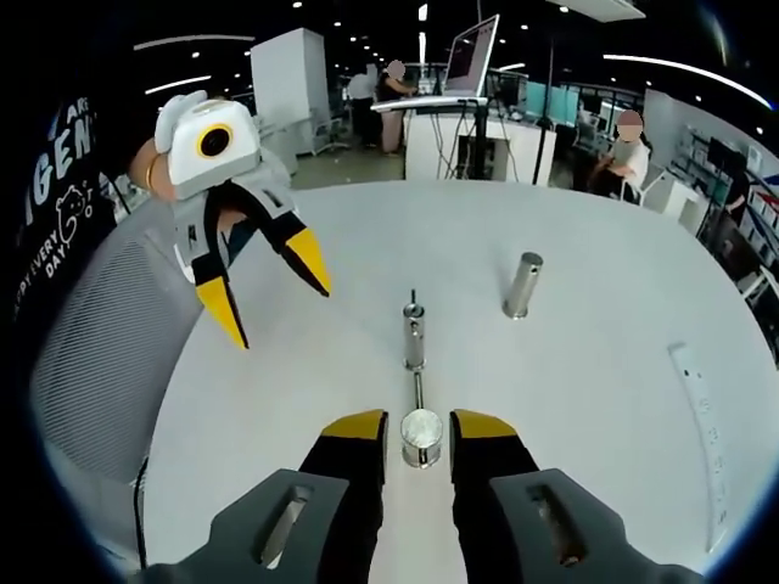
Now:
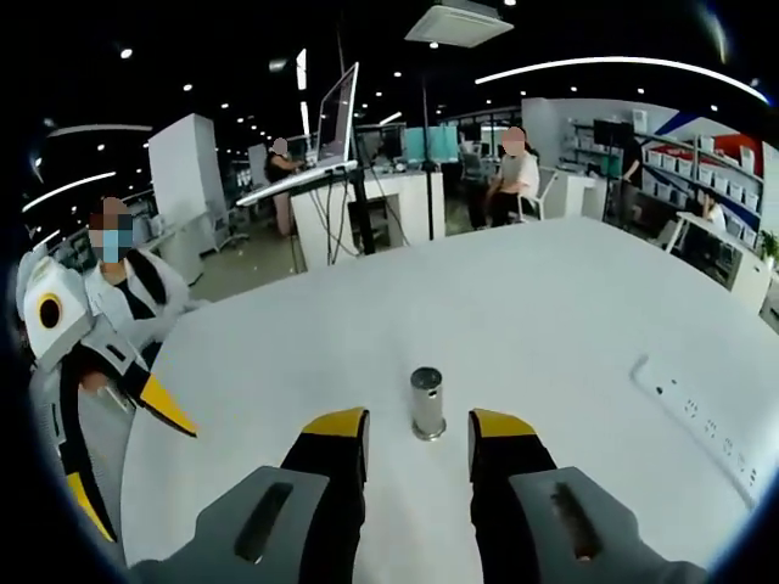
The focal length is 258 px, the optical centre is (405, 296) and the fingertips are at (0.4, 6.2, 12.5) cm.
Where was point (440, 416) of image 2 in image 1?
[527, 303]
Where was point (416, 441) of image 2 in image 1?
[504, 317]
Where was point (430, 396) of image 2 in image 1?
[531, 272]
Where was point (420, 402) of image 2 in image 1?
[520, 279]
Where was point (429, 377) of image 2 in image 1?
[534, 259]
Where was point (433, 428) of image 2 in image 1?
[519, 309]
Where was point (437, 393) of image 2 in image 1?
[536, 273]
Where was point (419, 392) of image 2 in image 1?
[524, 267]
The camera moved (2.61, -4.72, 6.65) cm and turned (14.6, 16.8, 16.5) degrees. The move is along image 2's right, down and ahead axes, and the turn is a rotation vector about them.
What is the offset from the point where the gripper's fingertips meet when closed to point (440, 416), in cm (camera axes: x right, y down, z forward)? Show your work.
In image 1: (527, 303)
Lens distortion: too large to triangulate
Depth ≈ 16.8 cm
Right of the camera ≈ 2.4 cm
Down from the camera ≈ 8.5 cm
Offset = (right, down, depth) - fingertips = (2.4, 8.5, 16.8) - (0.4, 6.2, 12.5) = (2.0, 2.3, 4.3) cm
If I closed now, would that point be between the fingertips? no
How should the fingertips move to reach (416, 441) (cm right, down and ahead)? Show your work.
In image 1: (504, 317)
Lens distortion: too large to triangulate
Depth ≈ 17.7 cm
Right of the camera ≈ 0.9 cm
Down from the camera ≈ 11.1 cm
Offset = (right, down, depth) - fingertips = (0.9, 11.1, 17.7) - (0.4, 6.2, 12.5) = (0.5, 4.9, 5.2) cm
If I closed now, would that point be between the fingertips? no
